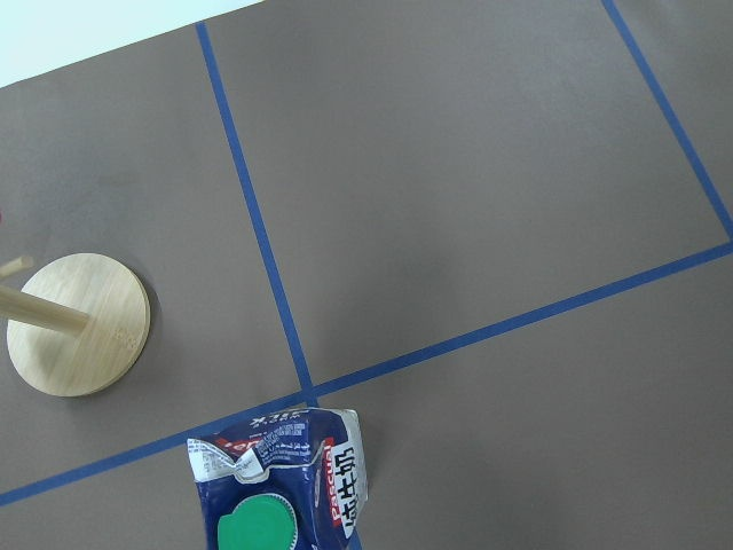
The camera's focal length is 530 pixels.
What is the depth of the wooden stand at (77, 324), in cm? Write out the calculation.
Physical size ~ 13.0 cm
Edge pixels: (10, 357), (144, 293)
Size in pixels = sqrt((144 - 10)**2 + (357 - 293)**2) = 148 px
Depth = focal length * physical size / size in pixels = 530 * 13.0 / 148 = 46.6 cm
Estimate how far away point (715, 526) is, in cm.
41.4
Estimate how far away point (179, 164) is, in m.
0.52
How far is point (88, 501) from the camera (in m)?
0.45
